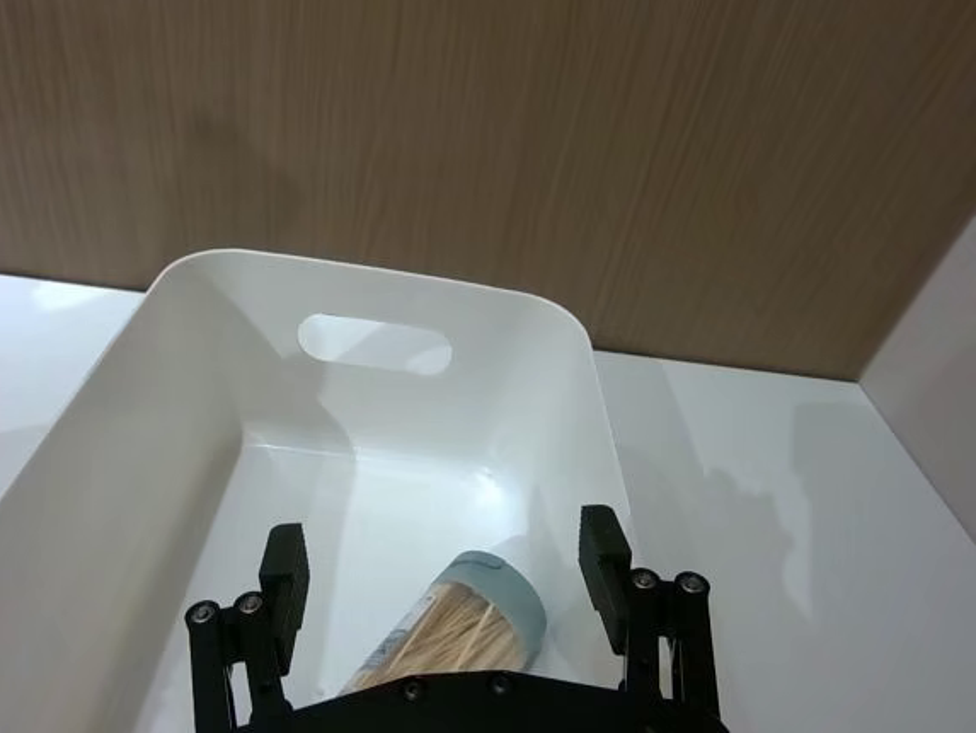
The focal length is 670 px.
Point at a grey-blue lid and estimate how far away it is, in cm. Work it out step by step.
Location: (486, 571)
Edge pixels: (457, 558), (542, 637)
Apparent size = √((542 - 457)² + (637 - 558)²) = 116 px
Actual size ≈ 4.8 cm
Distance = focal length · actual size / apparent size = 670 · 4.8 / 116 = 27.7 cm
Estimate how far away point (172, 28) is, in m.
0.37
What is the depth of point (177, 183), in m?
0.43
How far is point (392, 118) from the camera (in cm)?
40.2
